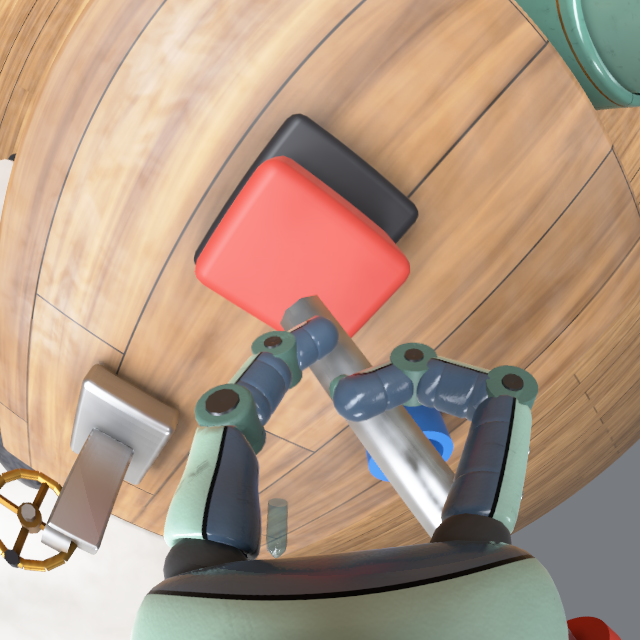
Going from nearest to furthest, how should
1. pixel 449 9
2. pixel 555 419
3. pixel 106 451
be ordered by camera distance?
pixel 449 9, pixel 106 451, pixel 555 419

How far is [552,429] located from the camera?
1.68m

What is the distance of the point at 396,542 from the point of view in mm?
2387

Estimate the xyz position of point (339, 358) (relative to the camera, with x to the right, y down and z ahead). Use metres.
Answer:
(0.007, 0.013, 0.110)

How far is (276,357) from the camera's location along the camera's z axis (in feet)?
0.25

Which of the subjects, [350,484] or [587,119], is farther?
[350,484]

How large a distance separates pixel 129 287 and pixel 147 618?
0.30m

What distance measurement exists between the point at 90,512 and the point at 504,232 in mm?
490

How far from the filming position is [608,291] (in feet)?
0.96

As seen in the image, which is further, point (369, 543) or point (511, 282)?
point (369, 543)

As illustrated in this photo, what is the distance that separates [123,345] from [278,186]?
26.3 centimetres

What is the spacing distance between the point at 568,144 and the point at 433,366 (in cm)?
30.8

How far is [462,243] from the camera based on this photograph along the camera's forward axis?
26.2 cm

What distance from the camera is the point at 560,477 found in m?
2.12

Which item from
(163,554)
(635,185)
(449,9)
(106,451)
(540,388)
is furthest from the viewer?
(163,554)

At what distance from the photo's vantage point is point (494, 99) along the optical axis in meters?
0.20

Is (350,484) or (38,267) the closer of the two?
(38,267)

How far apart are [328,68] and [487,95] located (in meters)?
0.13

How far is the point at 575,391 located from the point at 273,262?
2.12 meters

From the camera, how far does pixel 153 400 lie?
32.7 cm

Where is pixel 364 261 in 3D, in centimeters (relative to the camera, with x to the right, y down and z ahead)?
(2.3, -3.0, 16.3)

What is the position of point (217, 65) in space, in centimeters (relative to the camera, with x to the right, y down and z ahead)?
(-7.6, -18.8, 18.1)

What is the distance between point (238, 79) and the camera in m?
0.19
